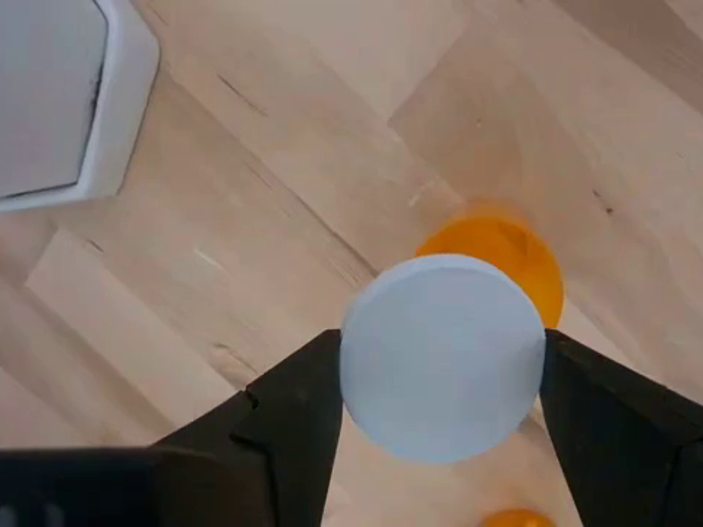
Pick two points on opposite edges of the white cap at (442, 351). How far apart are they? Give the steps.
Actual size: about 4.6 cm
Edge pixels: (442, 255), (442, 461)
Size in the image = 461 - 255 = 206 px
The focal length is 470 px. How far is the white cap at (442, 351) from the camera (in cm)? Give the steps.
Distance from the camera = focal length * actual size / size in the image = 470 * 4.6 / 206 = 10.5 cm
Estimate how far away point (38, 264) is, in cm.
22.7
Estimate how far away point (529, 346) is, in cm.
10.0
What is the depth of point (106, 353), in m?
0.23
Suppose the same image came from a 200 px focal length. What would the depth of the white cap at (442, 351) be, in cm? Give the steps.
Distance from the camera = focal length * actual size / size in the image = 200 * 4.6 / 206 = 4.5 cm
